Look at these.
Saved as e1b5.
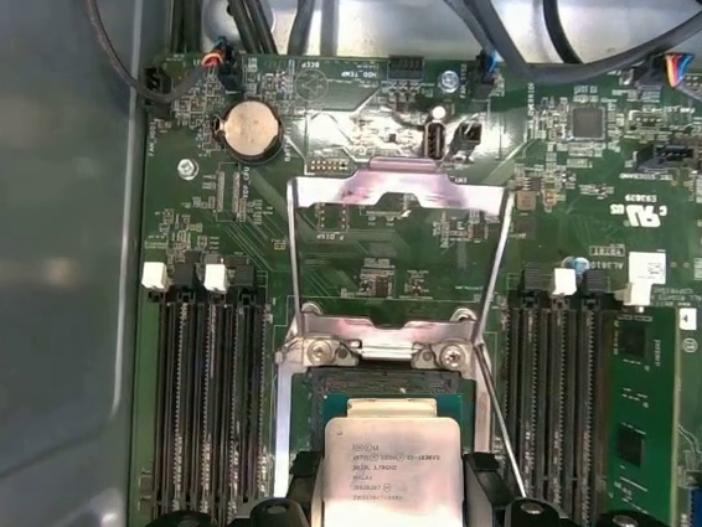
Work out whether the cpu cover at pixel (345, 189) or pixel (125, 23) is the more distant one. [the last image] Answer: Of the cpu cover at pixel (345, 189) and pixel (125, 23), the one farther from the camera is pixel (125, 23).
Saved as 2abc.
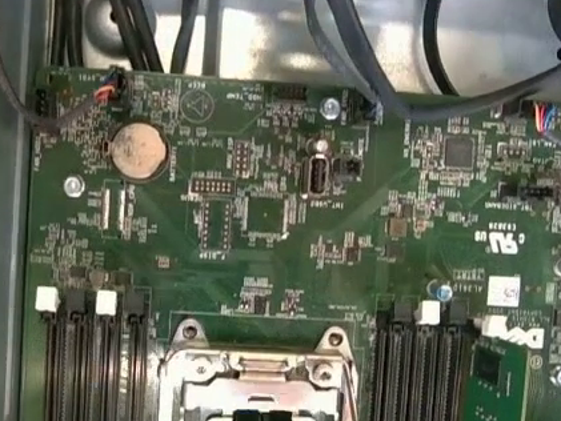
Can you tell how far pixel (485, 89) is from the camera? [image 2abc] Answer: Seen from the camera, pixel (485, 89) lies at a depth of 23 centimetres.
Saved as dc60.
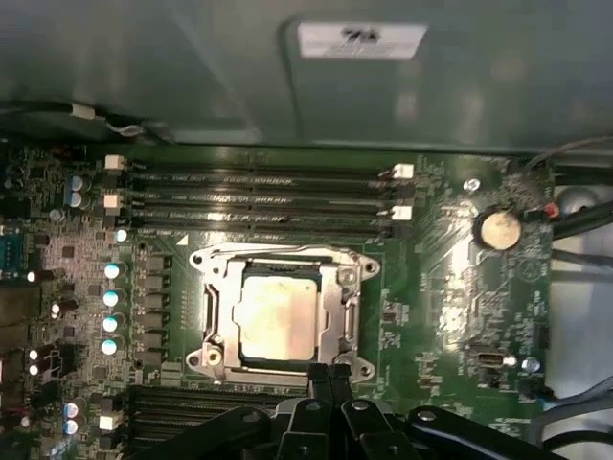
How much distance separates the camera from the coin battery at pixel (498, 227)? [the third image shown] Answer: The range from the camera to the coin battery at pixel (498, 227) is 20 centimetres.
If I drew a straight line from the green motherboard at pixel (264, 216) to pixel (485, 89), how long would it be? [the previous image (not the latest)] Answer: The straight-line distance between the green motherboard at pixel (264, 216) and pixel (485, 89) is 11 centimetres.
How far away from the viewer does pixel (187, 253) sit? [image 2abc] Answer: The range from the camera to pixel (187, 253) is 20 centimetres.
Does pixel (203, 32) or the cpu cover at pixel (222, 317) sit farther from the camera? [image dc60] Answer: Of pixel (203, 32) and the cpu cover at pixel (222, 317), the more remote from the camera is the cpu cover at pixel (222, 317).
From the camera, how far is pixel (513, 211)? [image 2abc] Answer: The estimated depth of pixel (513, 211) from the camera is 22 centimetres.
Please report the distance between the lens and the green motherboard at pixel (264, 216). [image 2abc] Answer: Measured from the camera, the green motherboard at pixel (264, 216) is 20 centimetres away.
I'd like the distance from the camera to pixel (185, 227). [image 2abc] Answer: Pixel (185, 227) lies at roughly 20 centimetres from the camera.
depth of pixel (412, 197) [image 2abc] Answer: From the lens, pixel (412, 197) is about 21 centimetres away.
